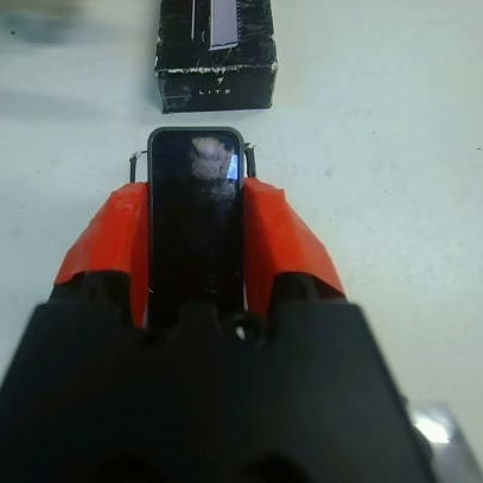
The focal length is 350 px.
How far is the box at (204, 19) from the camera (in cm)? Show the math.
Real size ≈ 5.2 cm
Edges: (159, 22), (270, 16)
Size in the image = sqrt((270 - 159)^2 + (22 - 16)^2) = 111 px
Distance = focal length * real size / size in the image = 350 * 5.2 / 111 = 16.4 cm
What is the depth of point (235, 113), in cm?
17.1
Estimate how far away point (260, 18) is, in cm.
16.2
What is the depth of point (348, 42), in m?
0.181
